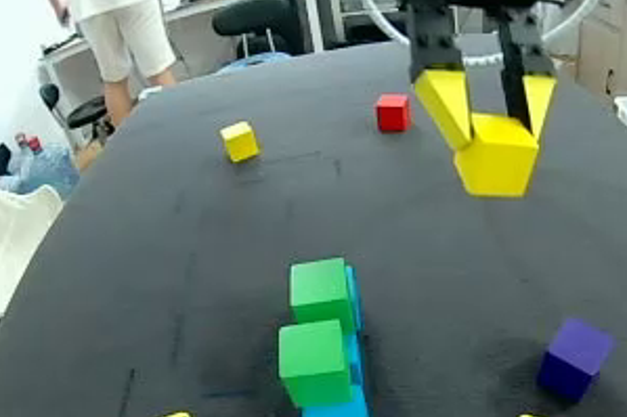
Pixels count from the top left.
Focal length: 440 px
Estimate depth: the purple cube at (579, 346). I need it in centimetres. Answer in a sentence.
The purple cube at (579, 346) is at a depth of 21.5 centimeters.
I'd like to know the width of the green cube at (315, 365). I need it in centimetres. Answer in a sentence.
The green cube at (315, 365) has a width of 3.2 centimeters.
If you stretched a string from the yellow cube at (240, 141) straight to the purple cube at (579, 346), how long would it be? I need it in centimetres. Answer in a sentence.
The purple cube at (579, 346) lies at a distance from the yellow cube at (240, 141) of about 38.4 centimeters.
